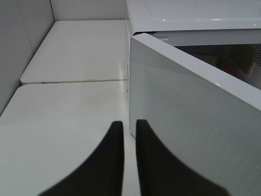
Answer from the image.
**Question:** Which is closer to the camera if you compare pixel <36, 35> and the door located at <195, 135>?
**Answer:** The door located at <195, 135>.

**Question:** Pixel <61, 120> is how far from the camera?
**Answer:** Roughly 53.3 centimetres.

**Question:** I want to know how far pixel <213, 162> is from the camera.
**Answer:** Roughly 26.4 centimetres.

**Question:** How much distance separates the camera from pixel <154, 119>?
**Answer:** Roughly 34.8 centimetres.

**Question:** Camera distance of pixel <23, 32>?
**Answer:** Roughly 73.2 centimetres.

